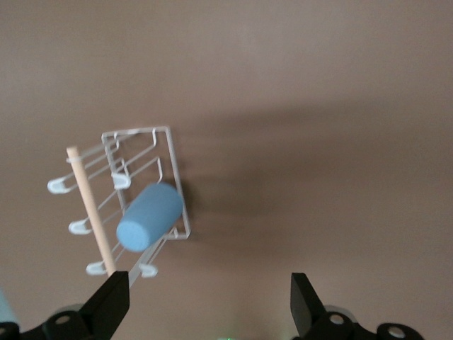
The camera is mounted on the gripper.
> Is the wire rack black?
No, the wire rack is white.
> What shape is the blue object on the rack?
It is roughly cylindrical.
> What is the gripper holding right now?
The gripper isn't holding anything; its jaws are open and empty.
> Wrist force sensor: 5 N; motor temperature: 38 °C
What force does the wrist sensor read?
The wrist force sensor reads 5 N.
> Give the two-axis move, ignoring depth, that centers the gripper on the rack @ column 172, row 159.
0.094 meters to the left and 0.057 meters up should do it.
> How far should the end effector advance along its axis to be level with the rack @ column 172, row 159?
The rack @ column 172, row 159: 0.346 meters.
